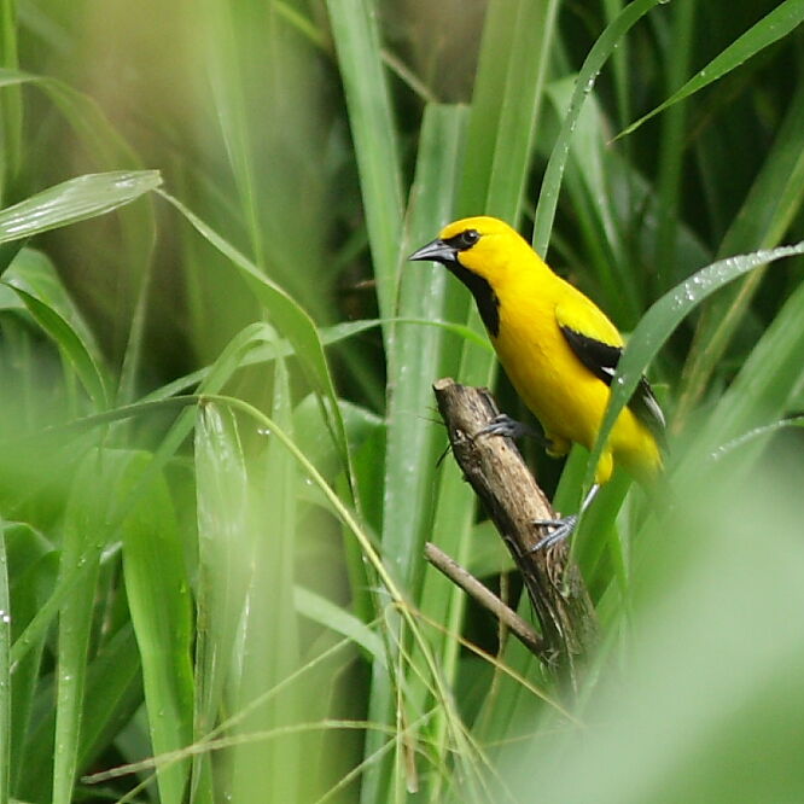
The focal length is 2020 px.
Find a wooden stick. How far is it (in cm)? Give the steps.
Pixel: (519, 525)
Edge pixels: (452, 380), (577, 680)
Apparent span = √((577 - 452)² + (680 - 380)²) = 325 px
Physical span ≈ 17.1 cm
Distance = focal length × physical span / apparent span = 2020 × 17.1 / 325 = 106.3 cm
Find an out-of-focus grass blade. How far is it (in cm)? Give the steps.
Pixel: (420, 437)
Edge pixels: (396, 785), (435, 104)
Apparent span = √((435 - 396)² + (785 - 104)²) = 682 px
Physical span ≈ 38.9 cm
Distance = focal length × physical span / apparent span = 2020 × 38.9 / 682 = 115.2 cm
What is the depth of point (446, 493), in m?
1.172
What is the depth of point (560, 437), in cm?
131.1
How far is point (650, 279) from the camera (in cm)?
146.9
